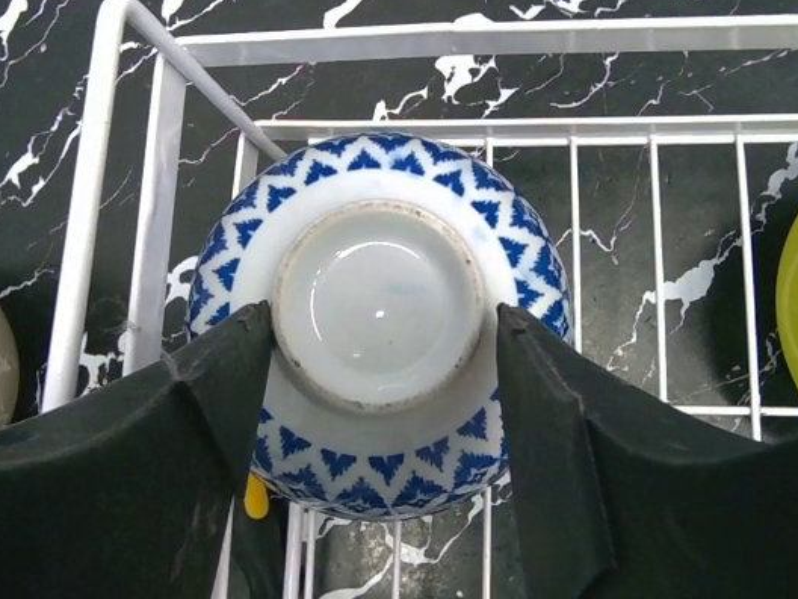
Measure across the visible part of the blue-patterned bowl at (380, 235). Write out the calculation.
True span: about 9.1 cm
Edge pixels: (307, 148), (467, 494)
Span in pixels = sqrt((467 - 307)^2 + (494 - 148)^2) = 381 px
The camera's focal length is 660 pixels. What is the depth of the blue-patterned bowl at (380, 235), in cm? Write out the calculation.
Depth = focal length * true span / span in pixels = 660 * 9.1 / 381 = 15.8 cm
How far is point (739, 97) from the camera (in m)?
0.254
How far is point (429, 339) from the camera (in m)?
0.143
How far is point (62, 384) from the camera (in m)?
0.114
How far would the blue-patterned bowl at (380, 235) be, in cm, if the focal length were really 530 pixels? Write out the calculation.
Depth = focal length * true span / span in pixels = 530 * 9.1 / 381 = 12.7 cm
